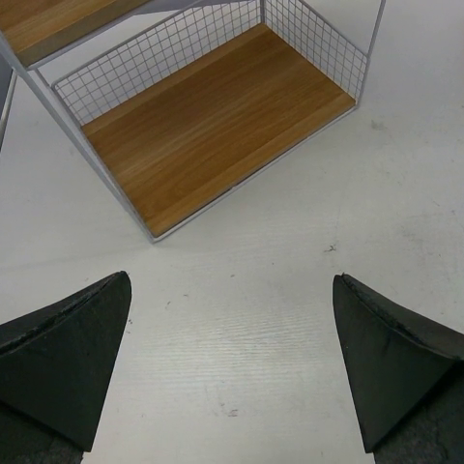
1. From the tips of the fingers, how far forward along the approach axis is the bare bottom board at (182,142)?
29.1cm
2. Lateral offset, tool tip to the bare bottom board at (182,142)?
left 7.5cm
